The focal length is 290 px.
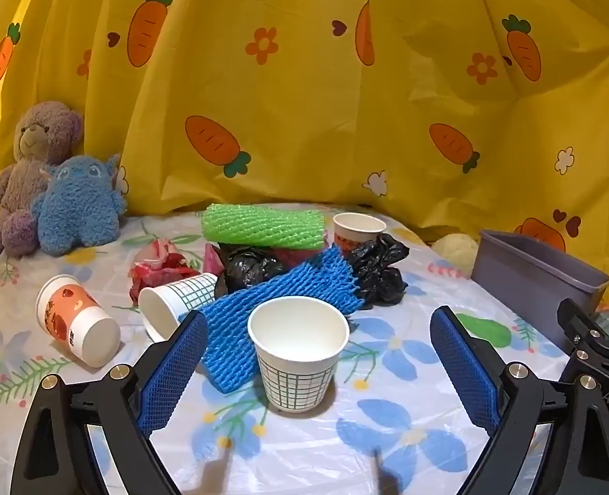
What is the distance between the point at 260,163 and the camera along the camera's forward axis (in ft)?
1.886

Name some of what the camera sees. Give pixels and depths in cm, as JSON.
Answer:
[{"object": "upright grid-print paper cup", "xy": [297, 351], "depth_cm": 21.6}, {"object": "bench", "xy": [323, 467], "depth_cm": 15.6}]

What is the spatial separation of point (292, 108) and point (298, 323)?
421 mm

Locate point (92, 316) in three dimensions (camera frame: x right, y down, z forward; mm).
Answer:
(-185, 62, 195)

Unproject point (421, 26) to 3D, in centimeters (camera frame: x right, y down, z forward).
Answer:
(26.0, -50.0, 46.6)

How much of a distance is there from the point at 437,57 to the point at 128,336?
2.515 ft

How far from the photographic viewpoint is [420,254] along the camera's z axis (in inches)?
18.48

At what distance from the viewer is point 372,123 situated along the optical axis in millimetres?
496

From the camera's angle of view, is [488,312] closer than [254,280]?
No

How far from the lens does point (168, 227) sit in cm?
48.5

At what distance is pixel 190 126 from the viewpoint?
0.504 meters

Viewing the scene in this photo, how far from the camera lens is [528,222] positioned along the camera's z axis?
53.2 centimetres

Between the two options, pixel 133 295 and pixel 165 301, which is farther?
pixel 133 295

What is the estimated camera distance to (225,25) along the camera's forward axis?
16.96 inches

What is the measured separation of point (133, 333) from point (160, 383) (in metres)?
0.237

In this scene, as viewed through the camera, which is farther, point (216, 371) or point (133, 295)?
point (133, 295)

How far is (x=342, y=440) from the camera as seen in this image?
0.583ft

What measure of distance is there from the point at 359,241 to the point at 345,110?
263mm
